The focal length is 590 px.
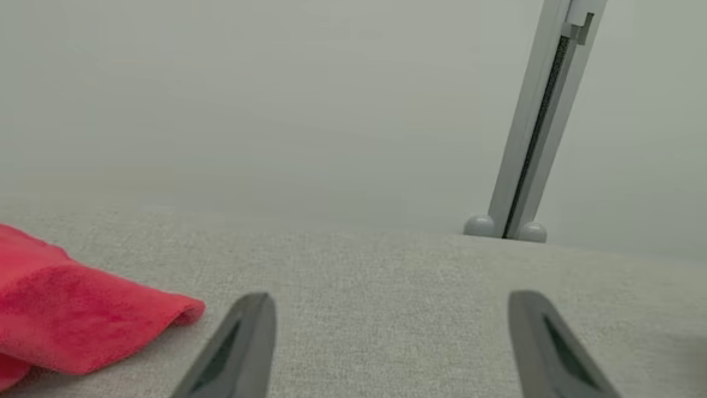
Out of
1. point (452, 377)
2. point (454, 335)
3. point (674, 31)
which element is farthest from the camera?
point (674, 31)

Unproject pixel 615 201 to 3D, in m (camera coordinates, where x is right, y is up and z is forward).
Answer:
(0.340, -0.003, 0.746)

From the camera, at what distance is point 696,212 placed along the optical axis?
749 millimetres

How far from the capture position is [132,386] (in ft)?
0.791

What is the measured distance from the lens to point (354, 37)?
2.181ft

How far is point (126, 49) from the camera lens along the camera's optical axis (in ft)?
2.200

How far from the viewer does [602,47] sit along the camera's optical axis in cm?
66.6

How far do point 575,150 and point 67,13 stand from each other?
1.920 feet

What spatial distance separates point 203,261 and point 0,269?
132mm

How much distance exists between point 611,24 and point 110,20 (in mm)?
538

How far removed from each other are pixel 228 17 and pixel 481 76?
281 millimetres

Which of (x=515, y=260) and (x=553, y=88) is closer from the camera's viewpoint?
(x=515, y=260)

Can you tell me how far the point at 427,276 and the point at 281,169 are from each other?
404mm

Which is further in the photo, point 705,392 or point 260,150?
point 260,150

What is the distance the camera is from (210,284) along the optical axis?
0.319m

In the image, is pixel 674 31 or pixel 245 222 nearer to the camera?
pixel 245 222

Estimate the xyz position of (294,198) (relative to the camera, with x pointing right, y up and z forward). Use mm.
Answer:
(-72, 0, 745)

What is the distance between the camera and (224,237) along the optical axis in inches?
14.87

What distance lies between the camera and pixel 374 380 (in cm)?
25.7

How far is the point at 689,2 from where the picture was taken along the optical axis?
0.643m

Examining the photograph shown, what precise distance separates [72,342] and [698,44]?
0.700m

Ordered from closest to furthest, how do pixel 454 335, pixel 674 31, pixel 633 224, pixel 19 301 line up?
pixel 19 301 < pixel 454 335 < pixel 674 31 < pixel 633 224

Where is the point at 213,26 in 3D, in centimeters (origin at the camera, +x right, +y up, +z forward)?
(-14.6, 18.0, 66.0)
